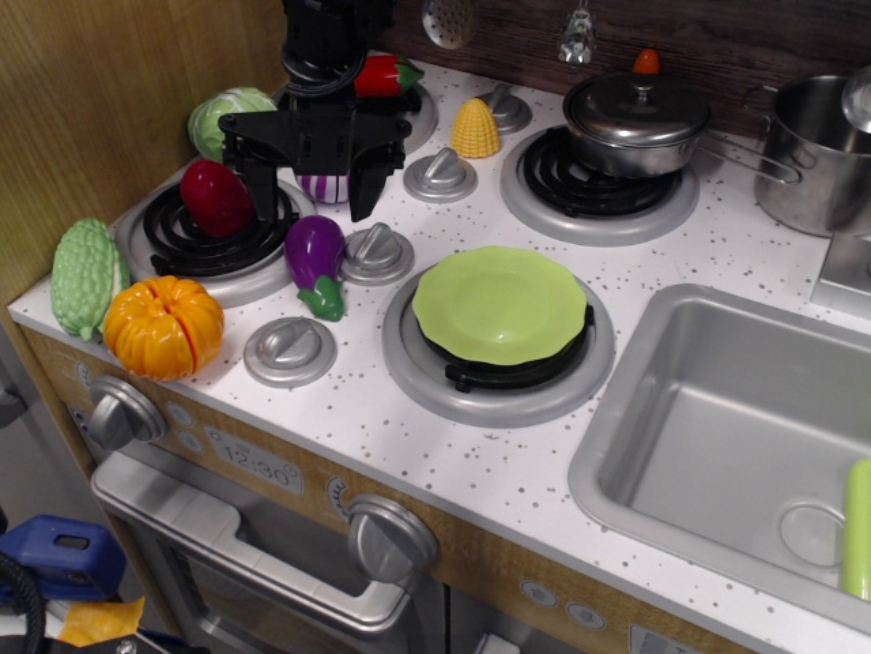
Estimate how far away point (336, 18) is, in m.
0.38
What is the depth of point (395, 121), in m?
0.46
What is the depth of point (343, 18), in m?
0.38
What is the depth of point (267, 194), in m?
0.46
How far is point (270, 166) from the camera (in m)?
0.45
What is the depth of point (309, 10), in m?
0.38
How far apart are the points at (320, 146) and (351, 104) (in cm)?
2.8
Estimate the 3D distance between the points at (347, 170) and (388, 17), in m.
0.08
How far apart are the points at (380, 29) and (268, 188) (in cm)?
10.9
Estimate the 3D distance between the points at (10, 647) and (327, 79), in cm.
27.1
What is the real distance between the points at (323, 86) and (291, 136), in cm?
4.6
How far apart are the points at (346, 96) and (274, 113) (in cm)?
6.5
